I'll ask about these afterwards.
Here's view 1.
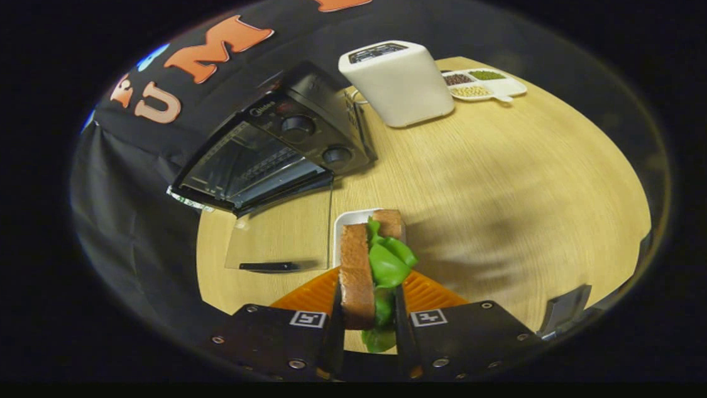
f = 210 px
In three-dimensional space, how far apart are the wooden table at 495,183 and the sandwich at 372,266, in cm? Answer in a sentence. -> The distance separating the wooden table at 495,183 and the sandwich at 372,266 is roughly 18.1 cm.
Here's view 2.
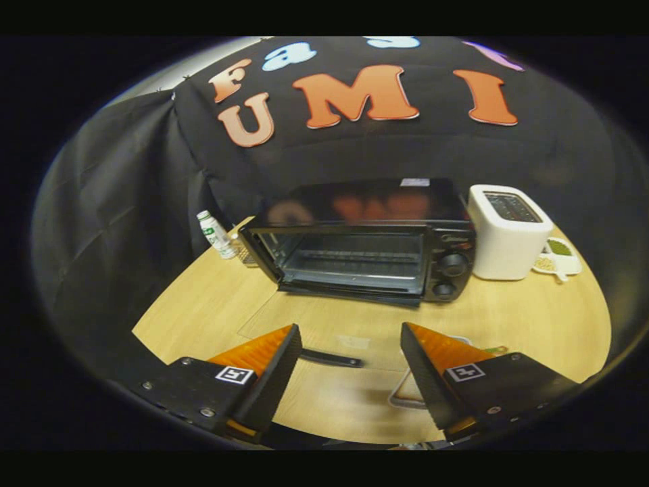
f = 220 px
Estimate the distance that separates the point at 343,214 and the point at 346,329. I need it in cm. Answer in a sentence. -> The direct distance between the point at 343,214 and the point at 346,329 works out to 22.5 cm.
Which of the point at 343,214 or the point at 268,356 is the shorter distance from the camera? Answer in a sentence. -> Measured from the camera, the closer of the point at 343,214 and the point at 268,356 is the point at 268,356.
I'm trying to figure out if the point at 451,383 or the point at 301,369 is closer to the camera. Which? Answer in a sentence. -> The nearer to the camera, of the point at 451,383 and the point at 301,369, is the point at 451,383.
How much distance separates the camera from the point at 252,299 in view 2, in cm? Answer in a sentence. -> Measured from the camera, the point at 252,299 in view 2 is 49.9 cm away.
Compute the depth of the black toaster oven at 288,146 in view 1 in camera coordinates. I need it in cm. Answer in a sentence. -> The estimated depth of the black toaster oven at 288,146 in view 1 from the camera is 22.6 cm.
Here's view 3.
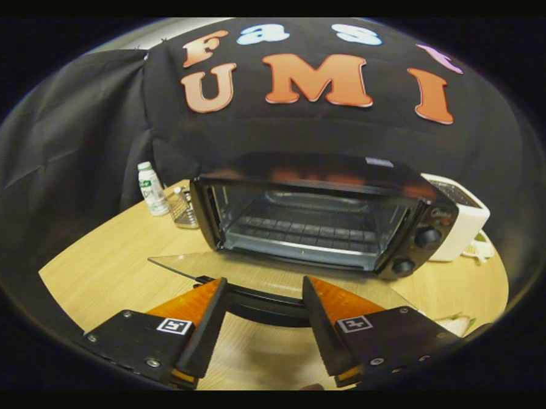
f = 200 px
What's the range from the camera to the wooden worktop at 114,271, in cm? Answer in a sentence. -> From the viewpoint of this photo, the wooden worktop at 114,271 is 33.1 cm away.
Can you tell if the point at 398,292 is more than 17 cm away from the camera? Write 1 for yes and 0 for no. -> 1
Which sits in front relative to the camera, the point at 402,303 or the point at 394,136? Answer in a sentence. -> Between the point at 394,136 and the point at 402,303, the nearer to the camera turns out to be the point at 402,303.
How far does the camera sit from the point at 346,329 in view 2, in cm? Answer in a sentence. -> Relative to the camera, the point at 346,329 in view 2 sits at a depth of 36.0 cm.
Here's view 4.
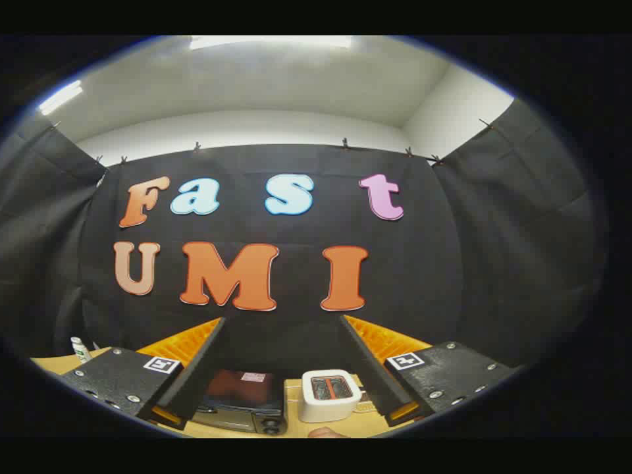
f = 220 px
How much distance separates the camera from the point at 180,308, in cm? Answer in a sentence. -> The z-distance from the camera to the point at 180,308 is 64.5 cm.
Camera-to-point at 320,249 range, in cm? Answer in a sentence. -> The distance from the camera to the point at 320,249 comes out to 79.0 cm.
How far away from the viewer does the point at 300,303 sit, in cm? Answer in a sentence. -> The point at 300,303 has a depth from the camera of 71.8 cm.
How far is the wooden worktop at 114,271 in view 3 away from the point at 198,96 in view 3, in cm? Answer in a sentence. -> The wooden worktop at 114,271 in view 3 and the point at 198,96 in view 3 are 79.5 cm apart.
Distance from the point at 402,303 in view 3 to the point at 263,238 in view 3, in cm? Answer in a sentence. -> In the real scene, the point at 263,238 in view 3 and the point at 402,303 in view 3 are separated by 28.7 cm, point to point.
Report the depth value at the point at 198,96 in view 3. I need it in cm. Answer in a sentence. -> The camera depth at the point at 198,96 in view 3 is 68.7 cm.
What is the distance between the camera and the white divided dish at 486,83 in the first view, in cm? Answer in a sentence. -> The white divided dish at 486,83 in the first view appears at a camera distance of 24.4 cm.
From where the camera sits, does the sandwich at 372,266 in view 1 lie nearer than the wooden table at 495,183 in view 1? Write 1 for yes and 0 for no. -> 1
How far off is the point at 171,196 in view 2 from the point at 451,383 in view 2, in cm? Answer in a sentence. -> Measured in 3D, the distance from the point at 451,383 in view 2 to the point at 171,196 in view 2 is 125.9 cm.
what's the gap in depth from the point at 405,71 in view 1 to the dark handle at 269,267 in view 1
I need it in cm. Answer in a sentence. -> How much farther the dark handle at 269,267 in view 1 is than the point at 405,71 in view 1 from the camera: 11.9 cm.
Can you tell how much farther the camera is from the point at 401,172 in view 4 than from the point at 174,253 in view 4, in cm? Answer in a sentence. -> The distance from the camera to the point at 401,172 in view 4 exceeds that to the point at 174,253 in view 4 by 28.9 cm.
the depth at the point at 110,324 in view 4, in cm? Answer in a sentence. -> The estimated depth of the point at 110,324 in view 4 from the camera is 55.5 cm.
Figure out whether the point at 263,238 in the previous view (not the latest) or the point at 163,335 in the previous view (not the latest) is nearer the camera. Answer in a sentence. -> Depth-wise, of the point at 163,335 in the previous view (not the latest) and the point at 263,238 in the previous view (not the latest), the nearer is the point at 163,335 in the previous view (not the latest).
